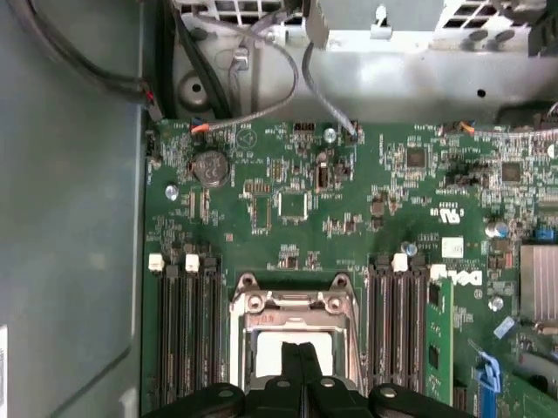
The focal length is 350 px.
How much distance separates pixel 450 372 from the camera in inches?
6.74

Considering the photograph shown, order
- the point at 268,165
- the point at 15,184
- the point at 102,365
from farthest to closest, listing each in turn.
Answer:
the point at 268,165
the point at 102,365
the point at 15,184

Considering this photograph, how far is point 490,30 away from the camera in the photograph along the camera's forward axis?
0.21 m

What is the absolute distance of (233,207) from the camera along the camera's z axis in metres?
0.21

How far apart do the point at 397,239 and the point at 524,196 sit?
0.268 feet

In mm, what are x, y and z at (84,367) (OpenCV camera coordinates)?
(-85, 67, 149)

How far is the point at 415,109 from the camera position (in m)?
0.22

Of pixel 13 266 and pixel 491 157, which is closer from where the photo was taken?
pixel 13 266

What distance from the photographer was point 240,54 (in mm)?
220

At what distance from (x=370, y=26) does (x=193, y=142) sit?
0.12m

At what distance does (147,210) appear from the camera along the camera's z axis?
207 millimetres

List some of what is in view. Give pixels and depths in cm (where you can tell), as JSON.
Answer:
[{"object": "green motherboard", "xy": [287, 205], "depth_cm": 20.7}, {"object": "grey cable", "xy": [295, 77]}]

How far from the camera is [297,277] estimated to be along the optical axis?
8.09 inches

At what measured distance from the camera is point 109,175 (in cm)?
17.0

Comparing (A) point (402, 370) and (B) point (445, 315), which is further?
(A) point (402, 370)

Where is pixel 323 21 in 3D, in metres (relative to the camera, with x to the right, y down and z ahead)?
(0.016, -0.072, 0.128)

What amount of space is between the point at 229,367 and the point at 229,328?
2.3 centimetres

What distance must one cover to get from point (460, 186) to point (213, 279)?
0.16m
